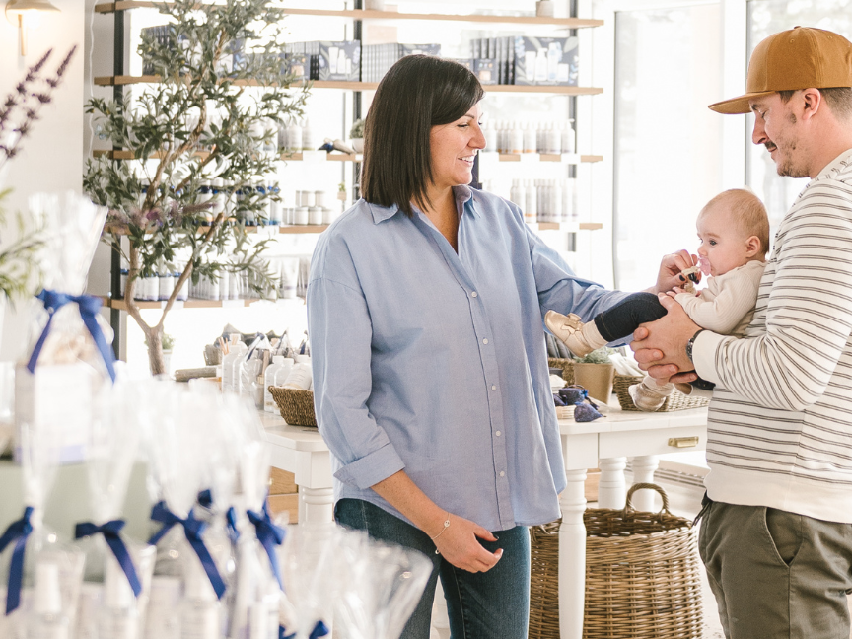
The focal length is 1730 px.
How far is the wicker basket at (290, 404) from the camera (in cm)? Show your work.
Edge pixels: (269, 392), (312, 392)
Actual size ≈ 11.4 cm
Size in the image = 312 - 269 = 43 px
Distance = focal length · actual size / size in the image = 1730 · 11.4 / 43 = 458.7 cm
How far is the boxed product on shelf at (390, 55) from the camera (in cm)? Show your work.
Edge pixels: (360, 55), (440, 53)
Actual size ≈ 36.6 cm
Size in the image = √((440 - 360)² + (55 - 53)²) = 80 px
Distance = focal length · actual size / size in the image = 1730 · 36.6 / 80 = 791.5 cm
